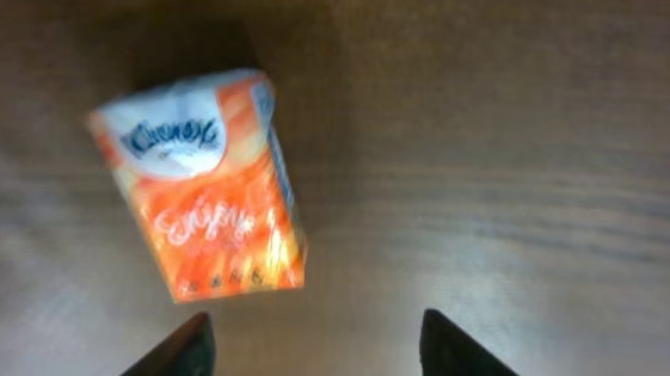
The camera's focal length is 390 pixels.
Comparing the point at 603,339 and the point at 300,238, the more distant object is the point at 603,339.
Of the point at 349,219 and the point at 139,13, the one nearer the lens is the point at 139,13.
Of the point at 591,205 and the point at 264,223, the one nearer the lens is the point at 264,223.
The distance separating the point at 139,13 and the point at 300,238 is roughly 9.2 cm.
